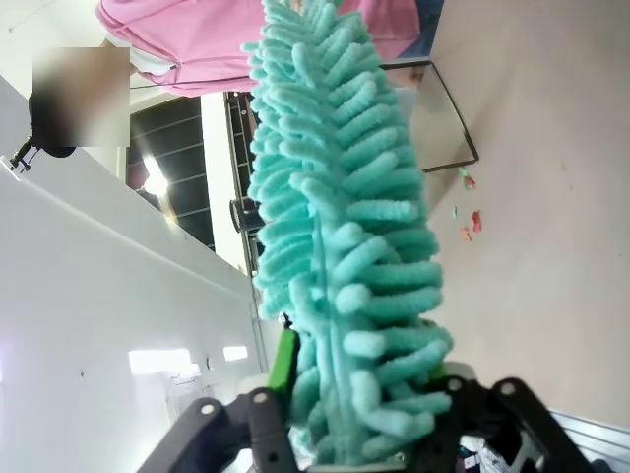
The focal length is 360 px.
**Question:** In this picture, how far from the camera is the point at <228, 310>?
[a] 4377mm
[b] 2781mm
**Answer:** a

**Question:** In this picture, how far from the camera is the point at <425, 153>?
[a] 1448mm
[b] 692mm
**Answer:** b

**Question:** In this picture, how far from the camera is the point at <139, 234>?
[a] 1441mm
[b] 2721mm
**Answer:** b

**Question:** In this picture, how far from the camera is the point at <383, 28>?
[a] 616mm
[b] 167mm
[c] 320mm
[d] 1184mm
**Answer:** a

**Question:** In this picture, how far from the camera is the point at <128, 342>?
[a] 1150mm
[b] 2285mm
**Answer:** b

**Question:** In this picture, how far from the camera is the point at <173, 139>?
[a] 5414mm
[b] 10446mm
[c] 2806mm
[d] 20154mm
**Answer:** a

